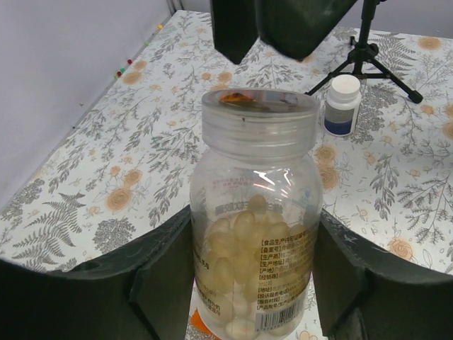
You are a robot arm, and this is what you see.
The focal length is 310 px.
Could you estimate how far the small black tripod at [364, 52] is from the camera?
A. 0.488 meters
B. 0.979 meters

A

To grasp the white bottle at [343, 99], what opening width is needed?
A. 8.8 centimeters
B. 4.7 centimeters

B

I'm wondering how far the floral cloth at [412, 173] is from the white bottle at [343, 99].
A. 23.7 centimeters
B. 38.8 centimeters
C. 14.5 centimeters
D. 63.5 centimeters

C

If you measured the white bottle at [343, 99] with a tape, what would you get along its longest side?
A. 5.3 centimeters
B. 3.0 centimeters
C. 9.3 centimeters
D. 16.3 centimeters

C

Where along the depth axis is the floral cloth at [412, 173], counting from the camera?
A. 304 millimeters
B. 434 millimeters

B

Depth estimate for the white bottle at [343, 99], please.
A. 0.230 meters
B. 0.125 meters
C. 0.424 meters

C

